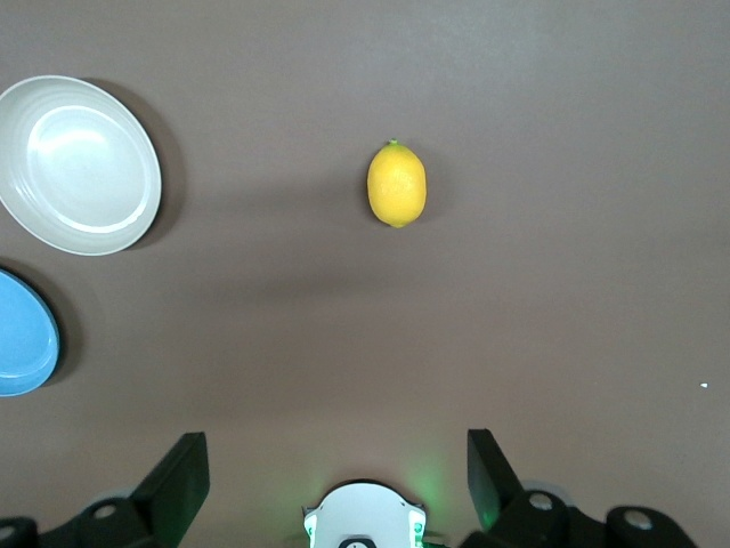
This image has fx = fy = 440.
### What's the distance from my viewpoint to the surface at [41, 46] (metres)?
From the lens, the surface at [41, 46] is about 0.475 metres away.

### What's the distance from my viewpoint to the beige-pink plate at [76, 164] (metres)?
From the lens, the beige-pink plate at [76, 164] is about 0.512 metres away.

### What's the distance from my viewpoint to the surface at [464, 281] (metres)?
From the lens, the surface at [464, 281] is about 0.552 metres away.

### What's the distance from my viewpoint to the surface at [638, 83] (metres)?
From the lens, the surface at [638, 83] is about 0.467 metres away.

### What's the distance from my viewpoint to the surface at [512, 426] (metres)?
From the lens, the surface at [512, 426] is about 0.625 metres away.

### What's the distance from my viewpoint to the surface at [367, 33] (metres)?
From the lens, the surface at [367, 33] is about 0.460 metres away.

